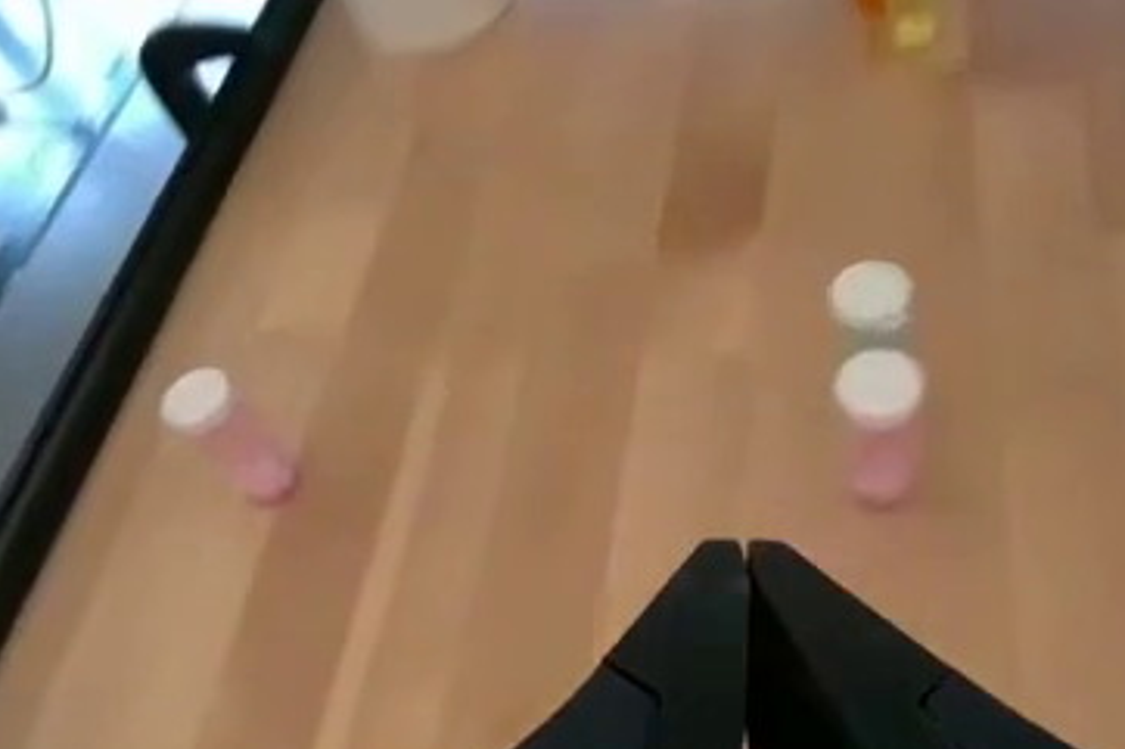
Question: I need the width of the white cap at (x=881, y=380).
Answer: It measures about 28 mm.

